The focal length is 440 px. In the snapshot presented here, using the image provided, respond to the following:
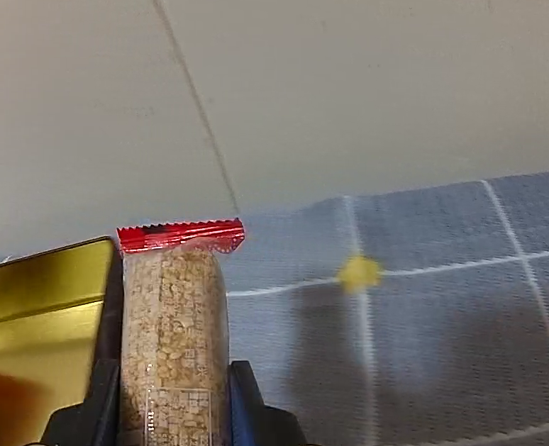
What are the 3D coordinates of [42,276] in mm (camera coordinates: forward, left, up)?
(265, 157, -36)

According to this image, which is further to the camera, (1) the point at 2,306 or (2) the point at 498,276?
(1) the point at 2,306

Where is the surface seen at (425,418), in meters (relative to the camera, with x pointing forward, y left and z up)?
(0.152, -0.063, -0.074)

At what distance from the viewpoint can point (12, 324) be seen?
256mm

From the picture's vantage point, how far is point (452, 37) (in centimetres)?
28.5

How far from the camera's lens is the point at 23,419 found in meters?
0.189

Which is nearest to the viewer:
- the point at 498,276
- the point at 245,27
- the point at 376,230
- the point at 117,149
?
the point at 498,276

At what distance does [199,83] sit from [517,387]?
0.281 meters

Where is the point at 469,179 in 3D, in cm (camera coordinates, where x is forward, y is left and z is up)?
(27.3, -13.3, 3.0)

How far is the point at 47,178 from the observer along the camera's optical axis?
358 mm

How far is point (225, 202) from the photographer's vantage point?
0.362 metres

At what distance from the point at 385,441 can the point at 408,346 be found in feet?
0.150

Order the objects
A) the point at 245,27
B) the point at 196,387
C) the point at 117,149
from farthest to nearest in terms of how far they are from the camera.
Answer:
the point at 117,149
the point at 245,27
the point at 196,387

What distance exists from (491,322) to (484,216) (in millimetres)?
76

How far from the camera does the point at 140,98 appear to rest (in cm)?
31.7

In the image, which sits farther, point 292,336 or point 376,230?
point 376,230

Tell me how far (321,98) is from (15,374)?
285mm

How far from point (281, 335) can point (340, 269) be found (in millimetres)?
50

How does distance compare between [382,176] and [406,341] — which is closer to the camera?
[406,341]

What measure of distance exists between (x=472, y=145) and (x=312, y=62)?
0.148 meters

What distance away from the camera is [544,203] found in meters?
0.227

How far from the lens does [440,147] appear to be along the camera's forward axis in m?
0.336

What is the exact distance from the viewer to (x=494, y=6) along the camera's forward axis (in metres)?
0.267
